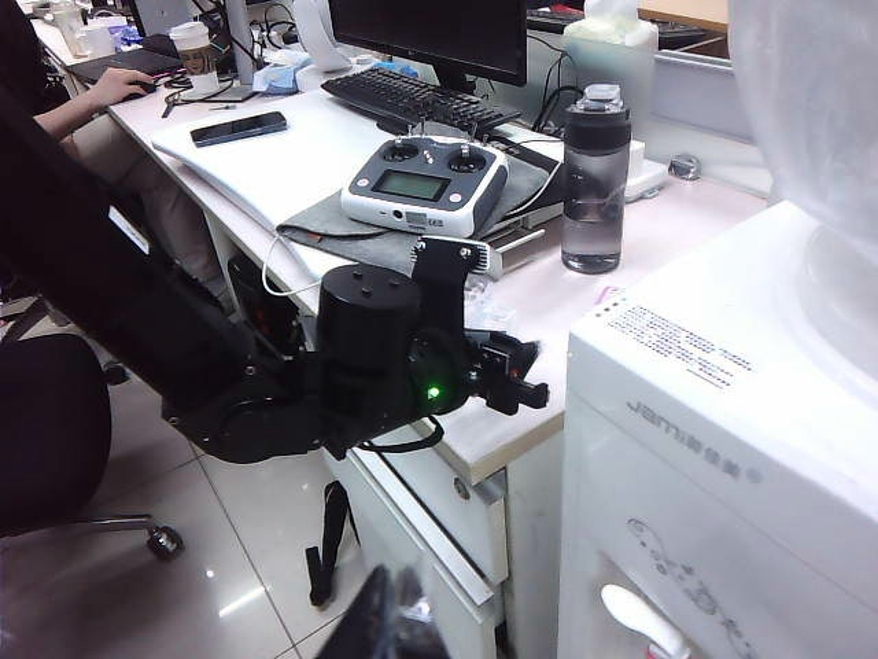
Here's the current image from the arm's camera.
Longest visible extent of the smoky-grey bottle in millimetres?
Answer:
It's 211 mm long.
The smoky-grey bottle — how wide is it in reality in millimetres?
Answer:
Probably around 67 mm.
